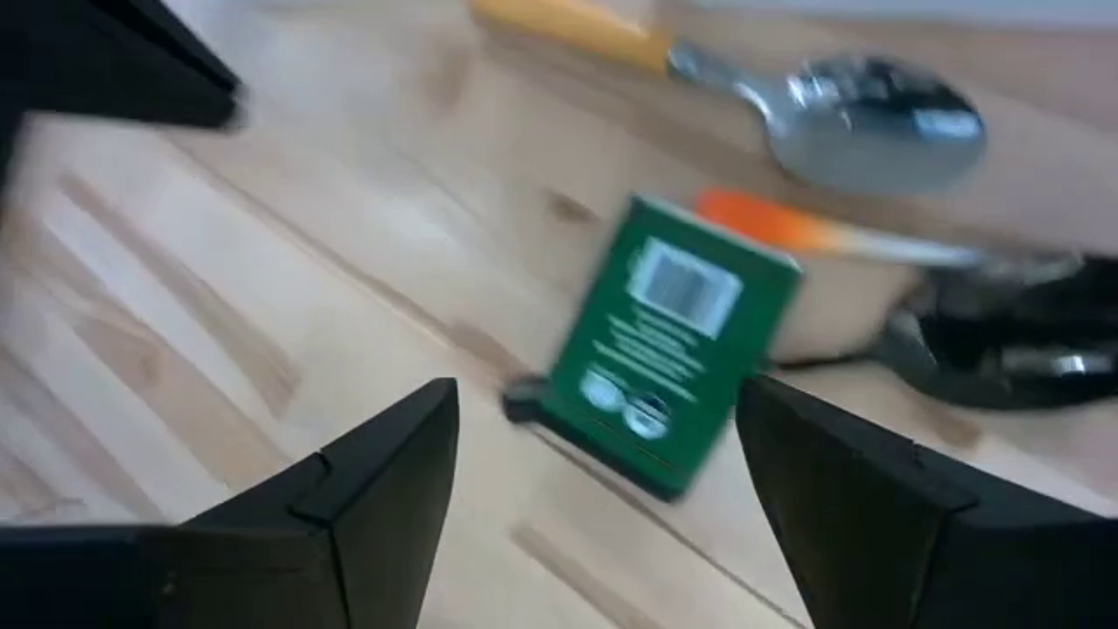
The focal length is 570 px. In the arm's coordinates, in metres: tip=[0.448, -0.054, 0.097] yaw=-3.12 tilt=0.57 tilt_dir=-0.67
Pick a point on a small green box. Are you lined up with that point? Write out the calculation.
Small green box: pixel (673, 341)
Spot straight below the gripper: (694, 372)
Gap right in the image ≈ -0.007 m
Gap up in the image ≈ 0.009 m
Image right, in the arm's axes = (cos(yaw), sin(yaw)) = (cos(-3.12), sin(-3.12)) = (-1.000, -0.022)
Image up, in the arm's axes = (-sin(yaw), cos(yaw)) = (0.022, -1.000)
Move = gap right * image right + gap up * image up = -0.007 * (-1.000, -0.022) + 0.009 * (0.022, -1.000) = (0.007, -0.009) m
New position = tip + move = (0.448, -0.054) + (0.007, -0.009) = (0.455, -0.063) m
Length of the move = sqrt(0.007^2 + (-0.009)^2) = 0.011 m
Lined up (within 0.02 m)? 0.011 < 0.02, so yes
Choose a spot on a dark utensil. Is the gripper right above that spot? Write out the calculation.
Dark utensil: pixel (1005, 332)
Spot straight below the gripper: (694, 372)
Gap right in the image ≈ 0.079 m
Gap up in the image ≈ 0.013 m
Image right, in the arm's axes = (cos(yaw), sin(yaw)) = (cos(-3.12), sin(-3.12)) = (-1.000, -0.022)
Image up, in the arm's axes = (-sin(yaw), cos(yaw)) = (0.022, -1.000)
Move = gap right * image right + gap up * image up = 0.079 * (-1.000, -0.022) + 0.013 * (0.022, -1.000) = (-0.079, -0.015) m
New position = tip + move = (0.448, -0.054) + (-0.079, -0.015) = (0.369, -0.069) m
Length of the move = sqrt((-0.079)^2 + (-0.015)^2) = 0.080 m
Lined up (within 0.02 m)? 0.080 >= 0.02, so no
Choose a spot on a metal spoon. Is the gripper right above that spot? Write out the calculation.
Metal spoon: pixel (876, 121)
Spot straight below the gripper: (694, 372)
Gap right in the image ≈ 0.049 m
Gap up in the image ≈ 0.073 m
Image right, in the arm's axes = (cos(yaw), sin(yaw)) = (cos(-3.12), sin(-3.12)) = (-1.000, -0.022)
Image up, in the arm's axes = (-sin(yaw), cos(yaw)) = (0.022, -1.000)
Move = gap right * image right + gap up * image up = 0.049 * (-1.000, -0.022) + 0.073 * (0.022, -1.000) = (-0.047, -0.074) m
New position = tip + move = (0.448, -0.054) + (-0.047, -0.074) = (0.401, -0.128) m
Length of the move = sqrt((-0.047)^2 + (-0.074)^2) = 0.088 m
Lined up (within 0.02 m)? 0.088 >= 0.02, so no
